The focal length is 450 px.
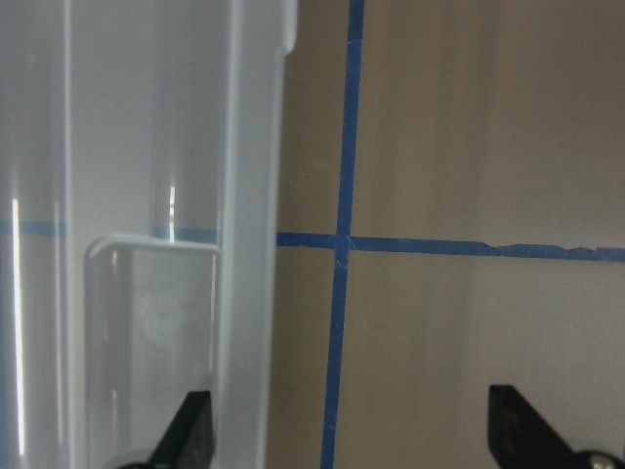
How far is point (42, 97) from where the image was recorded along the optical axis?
0.976 feet

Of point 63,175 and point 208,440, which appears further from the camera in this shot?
point 63,175

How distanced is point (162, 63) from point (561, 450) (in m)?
0.299

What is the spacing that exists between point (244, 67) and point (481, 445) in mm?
329

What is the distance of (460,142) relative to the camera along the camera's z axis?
31.6 cm

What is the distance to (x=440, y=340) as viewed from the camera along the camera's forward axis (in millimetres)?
335

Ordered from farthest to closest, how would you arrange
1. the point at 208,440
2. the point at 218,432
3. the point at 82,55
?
the point at 218,432, the point at 82,55, the point at 208,440

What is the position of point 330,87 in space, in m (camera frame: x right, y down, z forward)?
(0.008, -0.098, 0.306)

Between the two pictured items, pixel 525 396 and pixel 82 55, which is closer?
pixel 82 55

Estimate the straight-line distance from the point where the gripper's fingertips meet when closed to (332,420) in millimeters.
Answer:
197

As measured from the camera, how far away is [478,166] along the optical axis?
319mm

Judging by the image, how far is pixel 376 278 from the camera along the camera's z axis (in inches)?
12.83

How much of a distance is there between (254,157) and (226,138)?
23 mm

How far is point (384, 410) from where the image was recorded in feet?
1.116

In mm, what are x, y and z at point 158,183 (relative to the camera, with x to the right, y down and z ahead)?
(-109, -33, 309)

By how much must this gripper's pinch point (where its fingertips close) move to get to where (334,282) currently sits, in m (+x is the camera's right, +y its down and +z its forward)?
(0.001, -0.023, 0.165)

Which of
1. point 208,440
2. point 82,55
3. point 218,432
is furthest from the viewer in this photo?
point 218,432

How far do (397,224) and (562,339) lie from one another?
155 mm

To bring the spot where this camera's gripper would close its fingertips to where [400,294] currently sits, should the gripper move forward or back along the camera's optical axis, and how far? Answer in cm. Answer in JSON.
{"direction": "forward", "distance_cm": 16.9}

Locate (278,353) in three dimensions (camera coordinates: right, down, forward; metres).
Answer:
(-0.029, 0.089, 0.330)

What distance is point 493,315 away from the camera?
0.334 m

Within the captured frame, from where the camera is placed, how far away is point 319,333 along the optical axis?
0.329 meters

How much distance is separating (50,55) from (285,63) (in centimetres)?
15.4

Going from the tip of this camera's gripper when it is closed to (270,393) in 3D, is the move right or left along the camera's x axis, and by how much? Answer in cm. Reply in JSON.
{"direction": "left", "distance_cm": 4.7}

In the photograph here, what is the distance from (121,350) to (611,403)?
0.372 m

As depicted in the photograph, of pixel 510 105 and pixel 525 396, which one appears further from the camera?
pixel 525 396

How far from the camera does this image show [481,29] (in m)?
0.306
